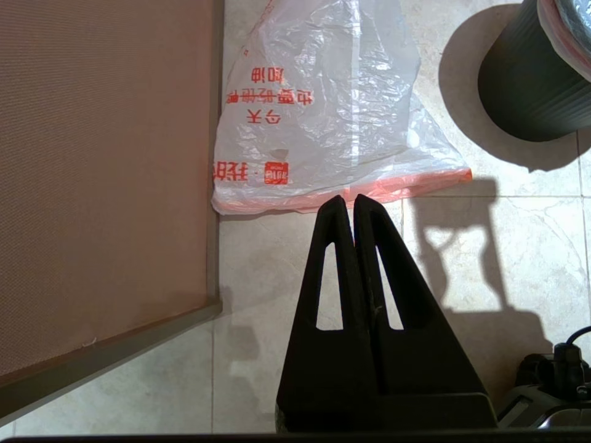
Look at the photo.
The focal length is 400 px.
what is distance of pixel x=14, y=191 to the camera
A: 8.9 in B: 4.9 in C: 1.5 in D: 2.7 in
A
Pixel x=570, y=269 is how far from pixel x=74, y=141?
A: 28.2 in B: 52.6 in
A
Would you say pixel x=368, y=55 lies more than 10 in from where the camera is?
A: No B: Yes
B
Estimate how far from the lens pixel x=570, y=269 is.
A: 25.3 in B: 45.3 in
A
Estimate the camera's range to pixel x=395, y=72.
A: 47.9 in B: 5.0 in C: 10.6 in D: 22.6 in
D
